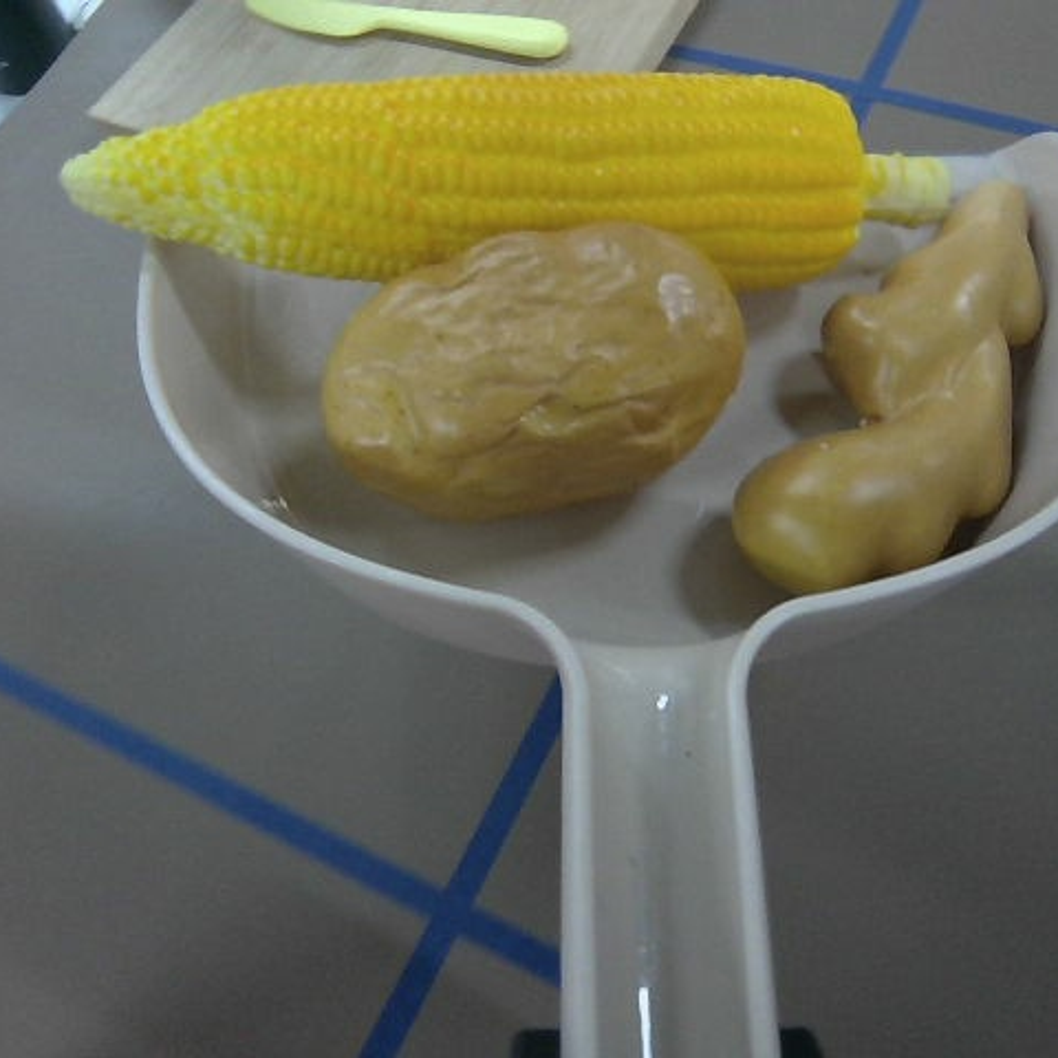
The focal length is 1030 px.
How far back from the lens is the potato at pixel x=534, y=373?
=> 191 millimetres
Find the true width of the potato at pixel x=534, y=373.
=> 55 millimetres
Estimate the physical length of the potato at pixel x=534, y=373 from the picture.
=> 83 millimetres
